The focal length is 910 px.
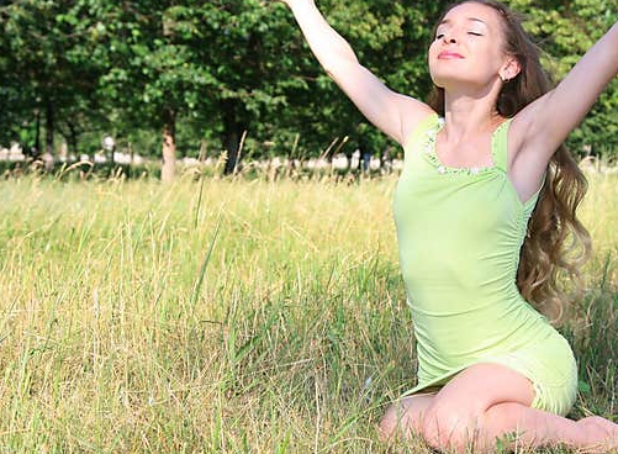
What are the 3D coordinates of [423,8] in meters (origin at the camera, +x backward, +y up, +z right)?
(-18.71, 4.55, 2.38)

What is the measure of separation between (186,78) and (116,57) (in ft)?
5.61

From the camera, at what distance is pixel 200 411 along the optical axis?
2.67m

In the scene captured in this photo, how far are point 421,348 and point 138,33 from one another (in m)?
13.5

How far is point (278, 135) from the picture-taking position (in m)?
22.0

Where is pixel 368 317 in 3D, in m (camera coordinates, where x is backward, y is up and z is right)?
(-3.66, -0.37, 0.24)

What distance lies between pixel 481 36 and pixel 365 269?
1551 millimetres

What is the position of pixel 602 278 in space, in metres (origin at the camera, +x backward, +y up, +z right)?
(-4.32, -0.25, 1.43)

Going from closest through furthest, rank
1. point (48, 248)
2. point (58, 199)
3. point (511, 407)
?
point (511, 407), point (48, 248), point (58, 199)

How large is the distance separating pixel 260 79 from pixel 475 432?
15.0 metres

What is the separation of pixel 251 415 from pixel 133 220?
2373 millimetres

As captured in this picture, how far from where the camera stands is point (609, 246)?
5.11m

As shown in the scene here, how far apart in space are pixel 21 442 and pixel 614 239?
3.76m

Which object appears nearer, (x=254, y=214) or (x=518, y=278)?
(x=518, y=278)

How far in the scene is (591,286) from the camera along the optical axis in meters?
4.28

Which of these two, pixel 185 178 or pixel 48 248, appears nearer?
pixel 48 248

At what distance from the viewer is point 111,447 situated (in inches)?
96.1

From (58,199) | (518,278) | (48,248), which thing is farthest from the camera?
(58,199)

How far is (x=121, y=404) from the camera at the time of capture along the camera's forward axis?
2762mm

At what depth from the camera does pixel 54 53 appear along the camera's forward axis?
1706 centimetres

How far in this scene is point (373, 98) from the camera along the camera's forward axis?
3222 millimetres

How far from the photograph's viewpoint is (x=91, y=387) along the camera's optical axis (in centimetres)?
290

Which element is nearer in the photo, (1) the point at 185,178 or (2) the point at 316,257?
(2) the point at 316,257
